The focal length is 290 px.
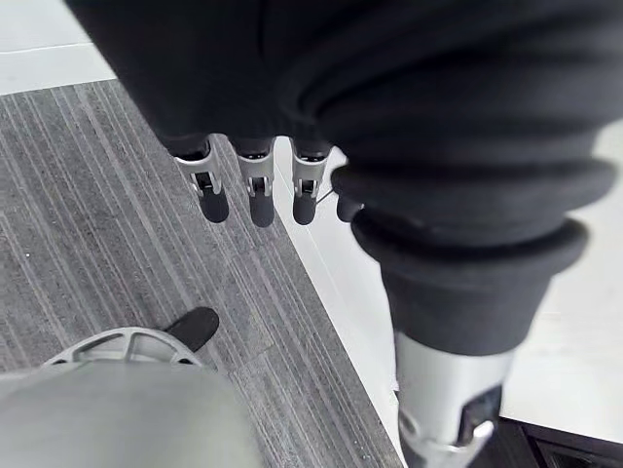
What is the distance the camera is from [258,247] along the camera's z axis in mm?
576

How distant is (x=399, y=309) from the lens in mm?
66

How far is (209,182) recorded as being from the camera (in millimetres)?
146

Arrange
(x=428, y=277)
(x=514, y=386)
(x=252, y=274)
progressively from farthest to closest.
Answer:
(x=252, y=274) → (x=514, y=386) → (x=428, y=277)

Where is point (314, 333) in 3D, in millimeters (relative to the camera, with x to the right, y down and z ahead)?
(-14, 198, 610)

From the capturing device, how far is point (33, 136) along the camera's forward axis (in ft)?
1.462

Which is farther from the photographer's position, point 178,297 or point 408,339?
point 178,297

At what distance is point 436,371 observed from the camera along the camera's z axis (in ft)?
0.222

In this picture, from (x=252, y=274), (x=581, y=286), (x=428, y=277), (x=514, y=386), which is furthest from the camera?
(x=252, y=274)

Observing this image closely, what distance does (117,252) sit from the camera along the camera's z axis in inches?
18.78

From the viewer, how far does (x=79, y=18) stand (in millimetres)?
48

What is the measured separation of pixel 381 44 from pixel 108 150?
578 millimetres

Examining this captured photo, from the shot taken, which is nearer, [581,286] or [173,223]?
[581,286]

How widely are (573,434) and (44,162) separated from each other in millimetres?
837

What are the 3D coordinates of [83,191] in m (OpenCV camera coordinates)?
(-0.377, -0.073, 0.464)

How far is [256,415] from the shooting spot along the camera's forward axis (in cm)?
55.1

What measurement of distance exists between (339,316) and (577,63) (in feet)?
1.923

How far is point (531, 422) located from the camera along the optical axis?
42.2cm

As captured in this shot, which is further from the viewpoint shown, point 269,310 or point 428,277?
point 269,310

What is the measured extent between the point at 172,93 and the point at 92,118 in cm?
55.9

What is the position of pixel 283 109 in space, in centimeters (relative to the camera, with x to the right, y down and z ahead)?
(-0.8, -2.8, 6.5)

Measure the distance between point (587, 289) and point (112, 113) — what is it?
2.282 ft

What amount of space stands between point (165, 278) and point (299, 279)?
24.4 cm
